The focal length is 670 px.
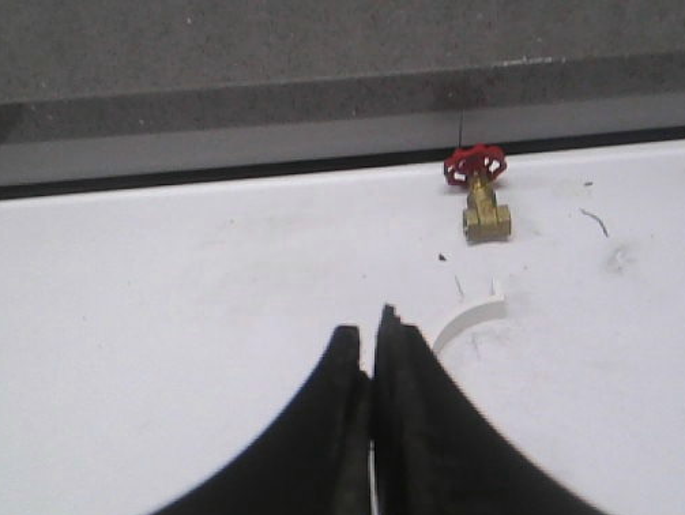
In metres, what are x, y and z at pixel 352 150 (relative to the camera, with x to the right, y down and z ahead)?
(0.008, -0.092, 0.572)

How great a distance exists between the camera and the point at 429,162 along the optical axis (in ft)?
1.88

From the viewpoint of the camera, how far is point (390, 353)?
0.369ft

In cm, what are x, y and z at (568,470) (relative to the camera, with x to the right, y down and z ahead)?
(12.8, 12.0, 38.0)

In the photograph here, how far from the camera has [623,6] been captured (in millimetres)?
521

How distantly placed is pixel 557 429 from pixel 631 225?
0.617 ft

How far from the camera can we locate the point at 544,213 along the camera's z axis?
1.702ft

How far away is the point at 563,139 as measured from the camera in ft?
1.89

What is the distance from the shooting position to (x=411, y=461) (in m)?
0.08

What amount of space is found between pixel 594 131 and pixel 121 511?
1.502ft

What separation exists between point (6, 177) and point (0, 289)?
0.378 ft

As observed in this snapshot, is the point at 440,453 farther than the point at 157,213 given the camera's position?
No

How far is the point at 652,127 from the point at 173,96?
15.91 inches

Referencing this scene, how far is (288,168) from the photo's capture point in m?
0.58

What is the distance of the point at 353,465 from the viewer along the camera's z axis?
80 mm

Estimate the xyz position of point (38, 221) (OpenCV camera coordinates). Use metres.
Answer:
(-0.248, -0.030, 0.565)

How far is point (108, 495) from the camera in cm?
39.9

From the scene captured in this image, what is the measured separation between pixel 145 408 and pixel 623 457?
0.29 meters

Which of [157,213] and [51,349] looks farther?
[157,213]

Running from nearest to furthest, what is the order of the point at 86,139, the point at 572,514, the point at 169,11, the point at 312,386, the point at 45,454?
the point at 572,514 → the point at 312,386 → the point at 45,454 → the point at 169,11 → the point at 86,139

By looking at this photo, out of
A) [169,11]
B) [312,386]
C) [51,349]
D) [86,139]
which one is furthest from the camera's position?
[86,139]

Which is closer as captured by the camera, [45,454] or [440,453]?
[440,453]

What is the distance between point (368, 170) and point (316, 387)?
483mm
